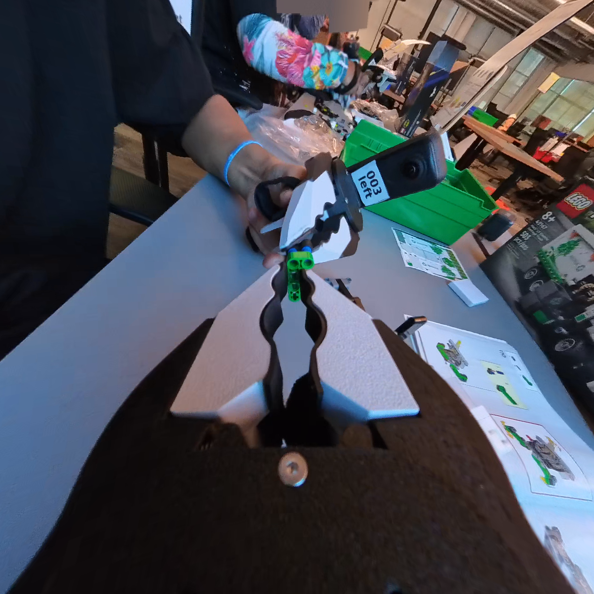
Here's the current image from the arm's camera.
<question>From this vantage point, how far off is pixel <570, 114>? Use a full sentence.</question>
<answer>The camera sees pixel <570, 114> at a depth of 498.7 centimetres.</answer>
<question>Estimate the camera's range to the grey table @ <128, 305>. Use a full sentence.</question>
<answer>The grey table @ <128, 305> sits 21.6 centimetres from the camera.</answer>
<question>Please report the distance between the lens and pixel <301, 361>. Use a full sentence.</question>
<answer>The camera sees pixel <301, 361> at a depth of 23.7 centimetres.</answer>
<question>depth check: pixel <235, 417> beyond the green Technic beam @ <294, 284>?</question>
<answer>no</answer>
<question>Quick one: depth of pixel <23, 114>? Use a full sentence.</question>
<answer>Looking through the camera, pixel <23, 114> is about 19.2 centimetres away.</answer>
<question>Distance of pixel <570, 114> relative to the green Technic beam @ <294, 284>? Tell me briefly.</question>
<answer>Straight-line distance, the green Technic beam @ <294, 284> to pixel <570, 114>: 816.5 centimetres.</answer>
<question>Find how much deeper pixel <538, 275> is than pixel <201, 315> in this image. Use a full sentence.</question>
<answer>With pixel <201, 315> set to zero depth, pixel <538, 275> sits at 17.4 centimetres.</answer>
